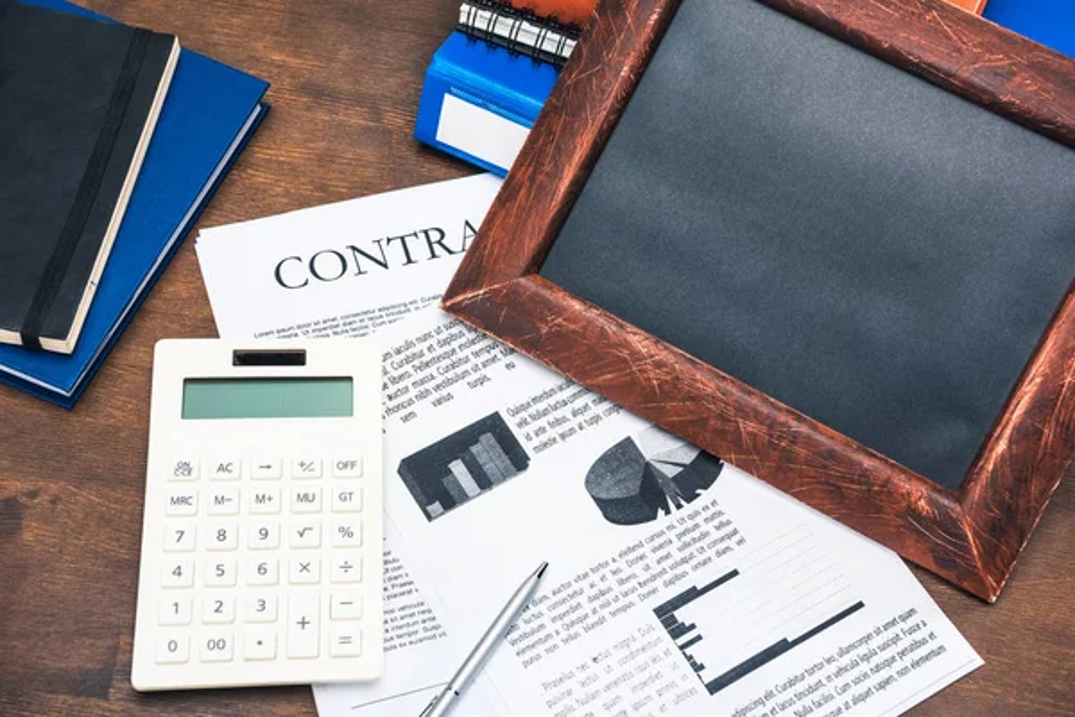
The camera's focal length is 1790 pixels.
**Question:** What's the distance from my viewpoint to the spot at pixel x=459, y=486 (cm)?
**Answer:** That's 91.3 cm.

**Question:** What's the distance from my viewpoint to the white calculator (cm)?
**Answer:** That's 88.2 cm.

**Question:** What's the distance from my viewpoint to the black elastic band on notebook (cm)?
**Answer:** That's 93.0 cm.

**Question:** What's the distance from my viewpoint to the spot at pixel x=952, y=604 (cm)?
**Answer:** That's 90.4 cm.

**Question:** What's the distance from my viewpoint to the spot at pixel x=434, y=293 (cm)?
**Answer:** That's 95.5 cm.

